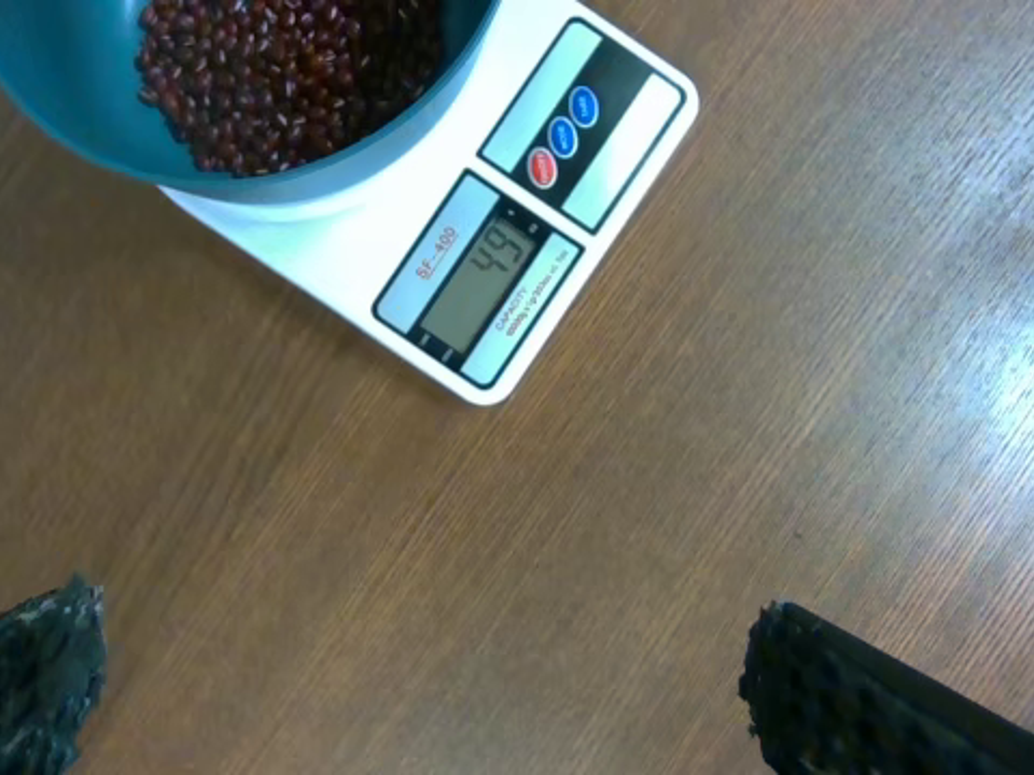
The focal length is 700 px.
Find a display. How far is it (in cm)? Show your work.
Pixel: (490, 268)
Endpoints: (442, 338), (515, 229)
Size in the image = √((515 - 442)² + (338 - 229)²) = 131 px
True size ≈ 5.1 cm
Distance = focal length × true size / size in the image = 700 × 5.1 / 131 = 27.3 cm
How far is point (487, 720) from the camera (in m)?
0.275
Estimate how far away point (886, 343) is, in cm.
27.3
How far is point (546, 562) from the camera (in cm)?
27.8
